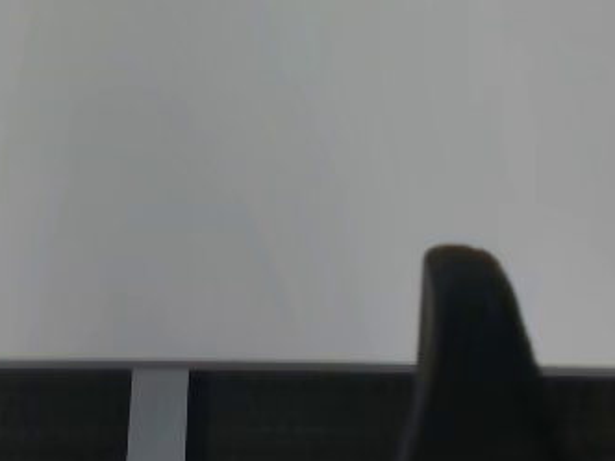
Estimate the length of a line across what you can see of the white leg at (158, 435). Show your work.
Actual span ≈ 6.3 cm
Opposite edges: (128, 434), (186, 436)
Apparent span = sqrt((186 - 128)^2 + (436 - 434)^2) = 58 px
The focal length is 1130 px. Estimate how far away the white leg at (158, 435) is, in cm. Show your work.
Depth = focal length * actual span / apparent span = 1130 * 6.3 / 58 = 122.7 cm
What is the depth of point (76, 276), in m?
0.488
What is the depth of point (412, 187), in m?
0.497
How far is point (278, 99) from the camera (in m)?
0.519
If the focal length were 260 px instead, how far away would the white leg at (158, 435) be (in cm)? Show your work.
Depth = focal length * actual span / apparent span = 260 * 6.3 / 58 = 28.2 cm
